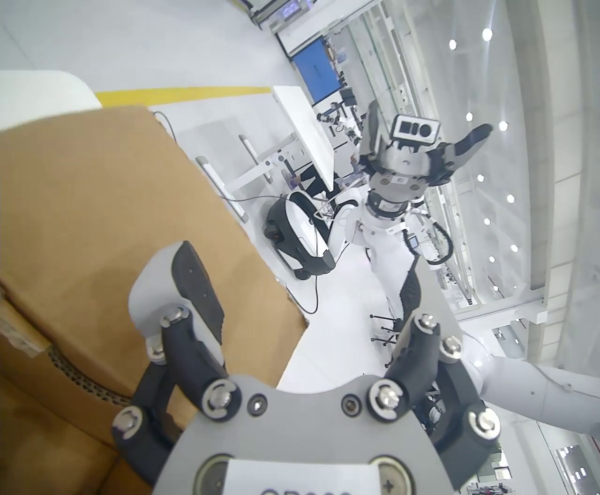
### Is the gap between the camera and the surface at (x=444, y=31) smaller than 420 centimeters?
no

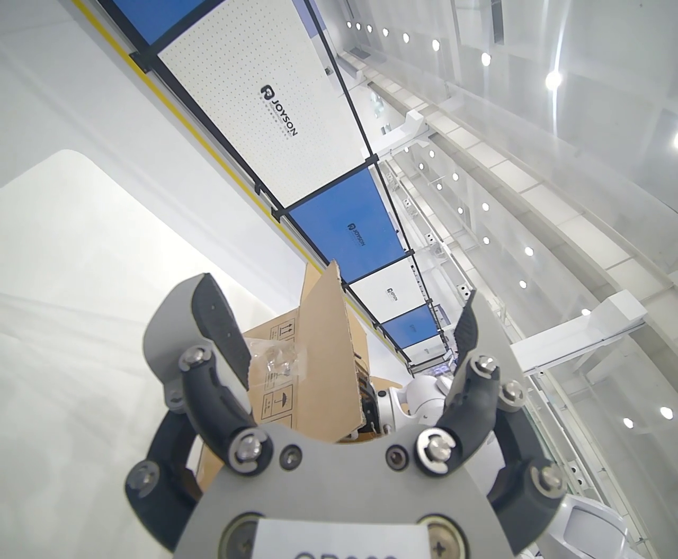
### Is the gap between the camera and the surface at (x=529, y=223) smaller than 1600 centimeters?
yes

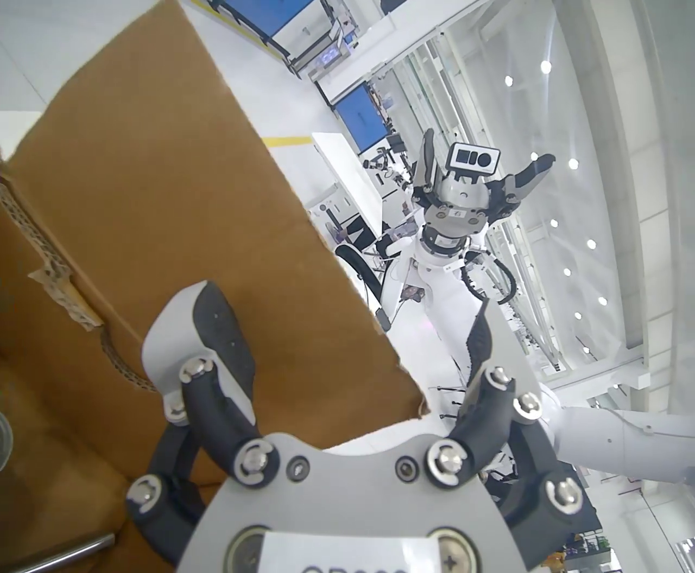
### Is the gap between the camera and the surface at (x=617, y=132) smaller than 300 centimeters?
no

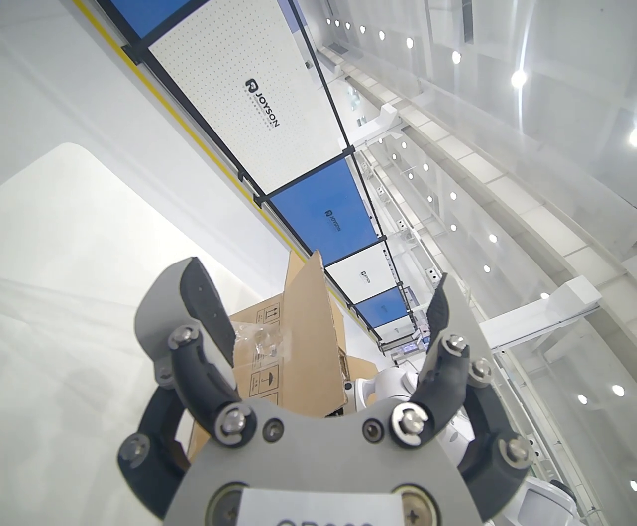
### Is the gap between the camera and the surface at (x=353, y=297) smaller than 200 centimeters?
no

